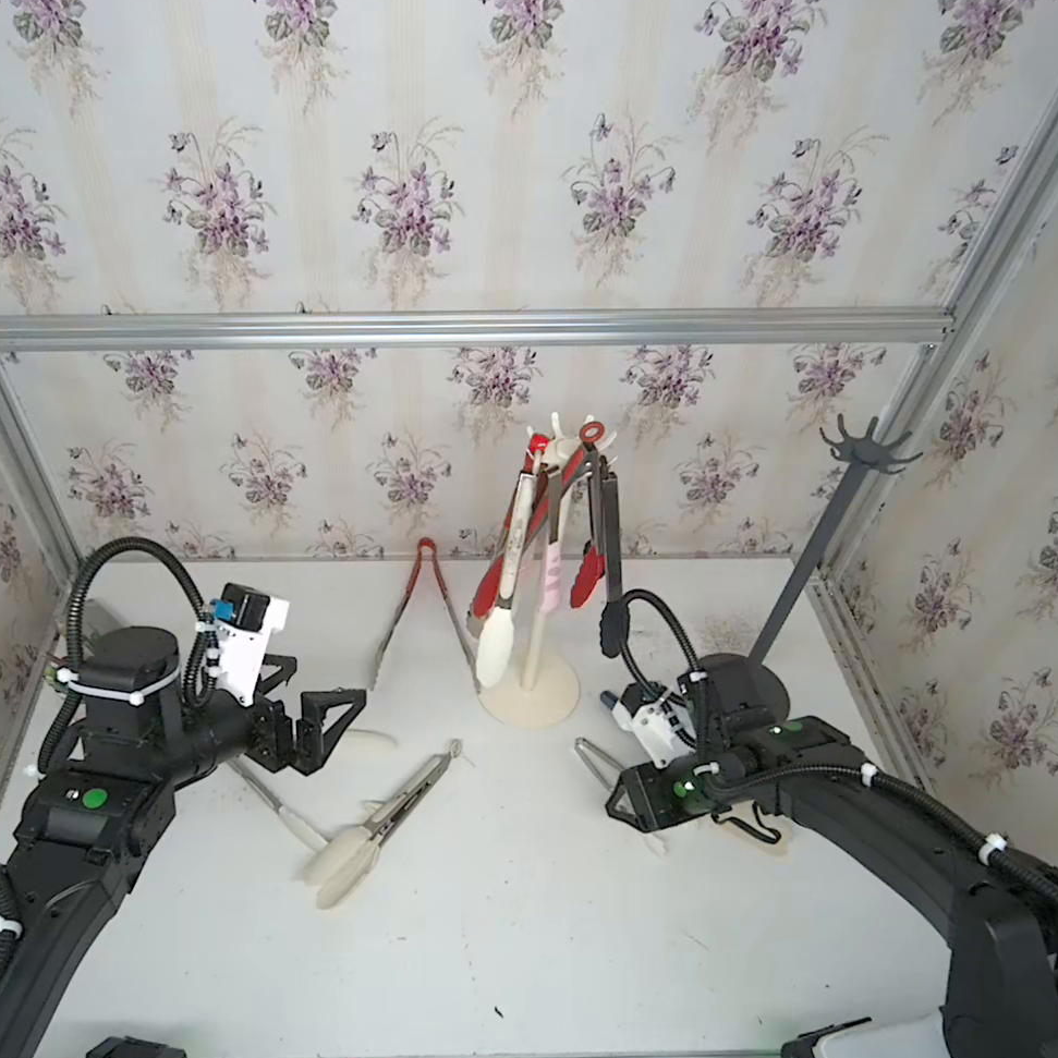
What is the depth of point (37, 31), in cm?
76.0
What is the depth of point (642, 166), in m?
0.872
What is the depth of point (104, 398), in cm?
105.3
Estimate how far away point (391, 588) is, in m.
1.215
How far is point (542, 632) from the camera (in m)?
0.979
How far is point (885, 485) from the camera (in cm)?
114.4
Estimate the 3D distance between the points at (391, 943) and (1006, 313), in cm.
100.5
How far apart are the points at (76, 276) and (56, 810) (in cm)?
70.3
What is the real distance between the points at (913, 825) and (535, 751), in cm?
53.3
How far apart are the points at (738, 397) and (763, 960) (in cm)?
71.3
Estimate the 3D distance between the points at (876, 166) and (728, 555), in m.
0.560
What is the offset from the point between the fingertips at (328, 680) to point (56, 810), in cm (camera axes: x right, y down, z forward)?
-15.1, 7.3, -21.1
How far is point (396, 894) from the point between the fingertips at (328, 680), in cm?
31.0
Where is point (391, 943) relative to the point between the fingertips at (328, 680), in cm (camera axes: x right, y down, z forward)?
5.1, 29.2, 13.2
